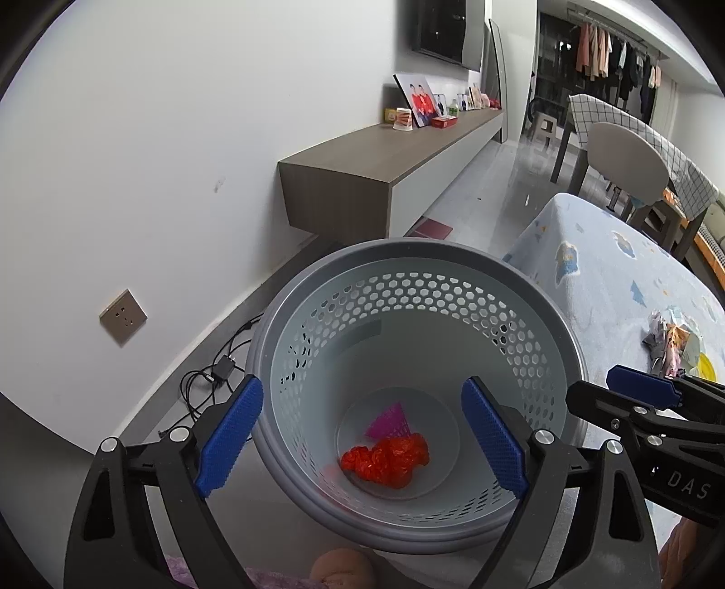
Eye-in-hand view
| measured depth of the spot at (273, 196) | 67.2 cm |
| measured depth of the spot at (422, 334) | 34.1 cm |
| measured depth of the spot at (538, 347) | 22.3 cm |
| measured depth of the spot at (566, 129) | 133.9 cm |
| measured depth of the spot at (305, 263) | 90.4 cm |
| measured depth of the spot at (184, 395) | 59.0 cm |
